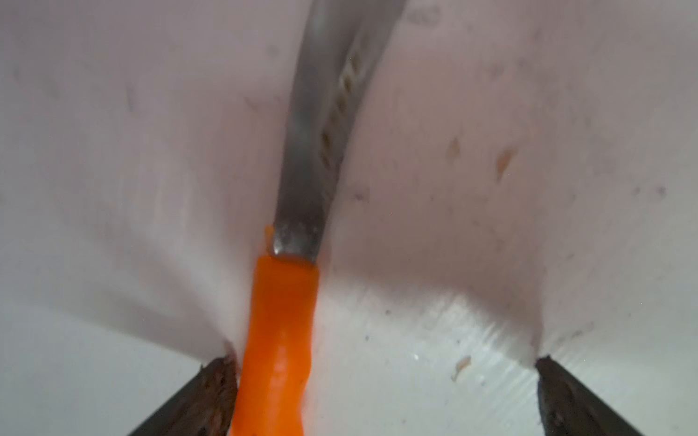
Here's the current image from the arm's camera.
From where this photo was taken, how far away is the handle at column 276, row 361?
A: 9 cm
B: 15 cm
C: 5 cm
A
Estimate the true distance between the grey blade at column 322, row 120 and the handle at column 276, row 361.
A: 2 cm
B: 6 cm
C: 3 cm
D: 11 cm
B
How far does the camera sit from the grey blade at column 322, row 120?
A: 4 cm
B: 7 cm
B
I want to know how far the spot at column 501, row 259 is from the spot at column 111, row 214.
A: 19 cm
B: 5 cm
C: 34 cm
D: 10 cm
D
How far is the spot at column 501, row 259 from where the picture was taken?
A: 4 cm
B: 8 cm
B
